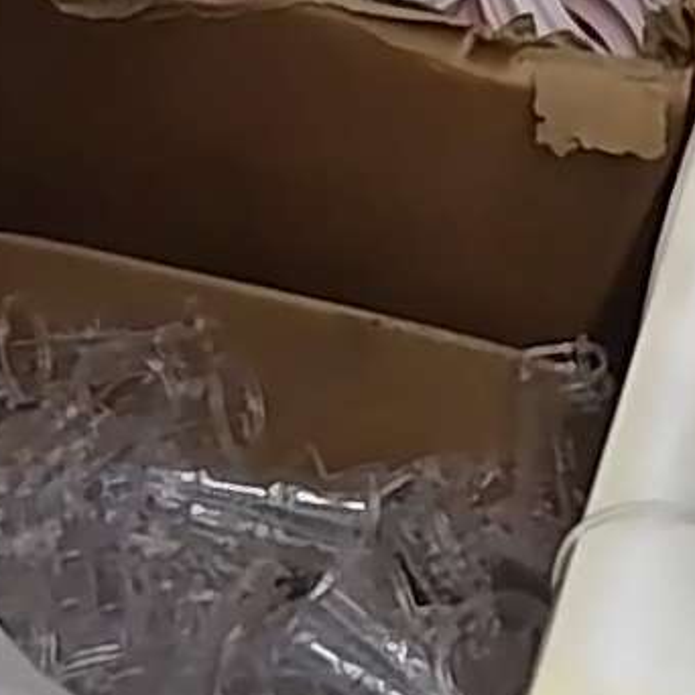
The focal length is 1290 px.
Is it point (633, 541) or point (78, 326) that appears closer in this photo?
point (633, 541)

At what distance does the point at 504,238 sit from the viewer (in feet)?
2.738

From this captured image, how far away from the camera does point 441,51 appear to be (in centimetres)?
75.1

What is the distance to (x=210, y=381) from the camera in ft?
2.738

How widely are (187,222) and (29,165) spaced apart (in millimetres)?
112

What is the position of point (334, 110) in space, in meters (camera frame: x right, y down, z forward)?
(-0.008, -0.146, 0.790)

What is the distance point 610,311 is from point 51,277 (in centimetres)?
36.4

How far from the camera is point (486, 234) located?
2.750 feet

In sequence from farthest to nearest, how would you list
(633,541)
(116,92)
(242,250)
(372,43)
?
1. (242,250)
2. (116,92)
3. (372,43)
4. (633,541)

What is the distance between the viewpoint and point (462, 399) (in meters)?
0.829

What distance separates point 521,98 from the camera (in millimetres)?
753

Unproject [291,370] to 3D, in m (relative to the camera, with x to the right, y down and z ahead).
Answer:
(-0.036, 0.014, 0.850)

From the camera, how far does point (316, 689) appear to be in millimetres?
769

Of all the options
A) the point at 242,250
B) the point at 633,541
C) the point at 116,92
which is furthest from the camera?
the point at 242,250

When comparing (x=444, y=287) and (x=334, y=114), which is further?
(x=444, y=287)

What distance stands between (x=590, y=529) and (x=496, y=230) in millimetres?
319

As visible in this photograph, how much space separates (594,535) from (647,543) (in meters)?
0.022

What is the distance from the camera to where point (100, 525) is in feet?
2.559

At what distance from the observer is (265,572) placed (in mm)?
776

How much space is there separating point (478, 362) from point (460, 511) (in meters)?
0.102

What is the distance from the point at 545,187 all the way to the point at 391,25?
0.466ft

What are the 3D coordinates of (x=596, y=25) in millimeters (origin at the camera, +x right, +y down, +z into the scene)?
(180, -233, 911)

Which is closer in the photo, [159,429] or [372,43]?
[372,43]
